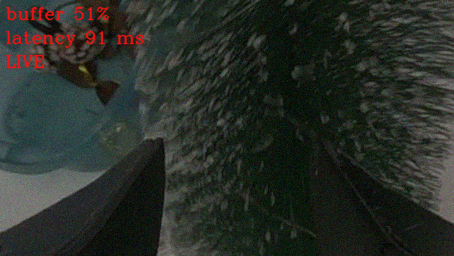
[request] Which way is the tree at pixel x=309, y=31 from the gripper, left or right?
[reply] Right
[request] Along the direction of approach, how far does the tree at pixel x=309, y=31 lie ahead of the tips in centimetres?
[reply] 2.7 centimetres
